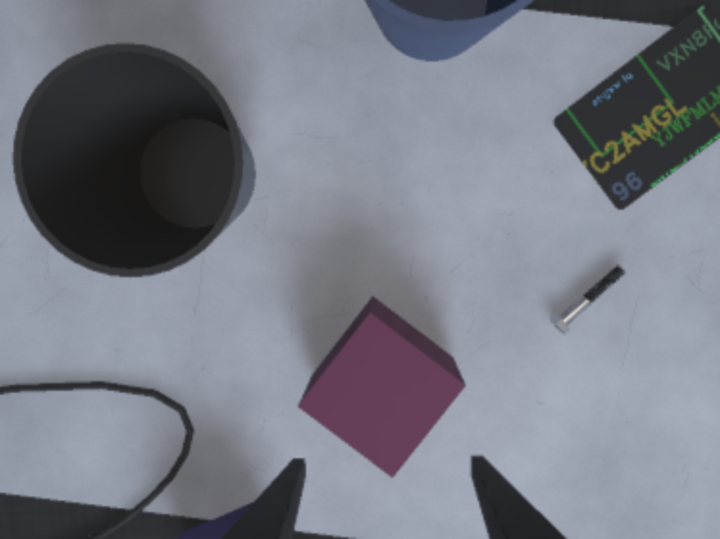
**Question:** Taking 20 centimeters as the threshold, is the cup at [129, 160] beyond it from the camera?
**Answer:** yes

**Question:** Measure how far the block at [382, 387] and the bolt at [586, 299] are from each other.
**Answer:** 10.7 centimeters

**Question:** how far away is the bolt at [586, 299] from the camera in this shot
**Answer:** 29.1 centimeters

